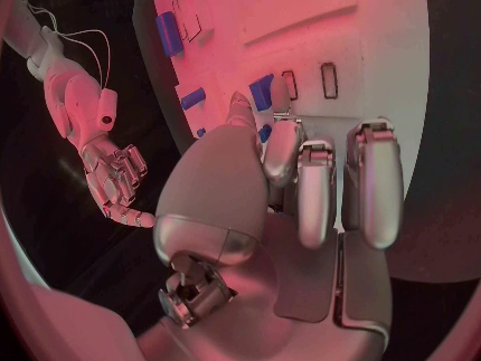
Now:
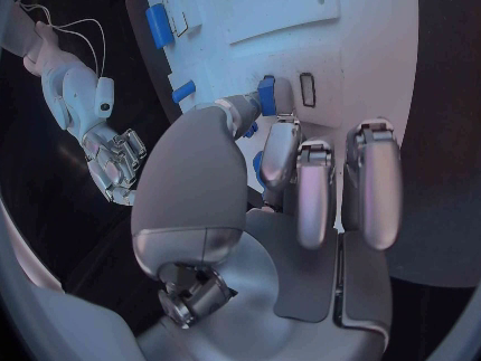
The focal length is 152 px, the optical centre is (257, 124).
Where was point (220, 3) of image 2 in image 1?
[236, 3]
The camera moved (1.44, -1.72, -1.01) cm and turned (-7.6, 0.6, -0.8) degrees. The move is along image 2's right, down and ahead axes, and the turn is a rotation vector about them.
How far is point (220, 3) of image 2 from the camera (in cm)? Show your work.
Match in image 1: (236, 3)
Lens distortion: too large to triangulate
Depth by eye ≈ 12.1 cm
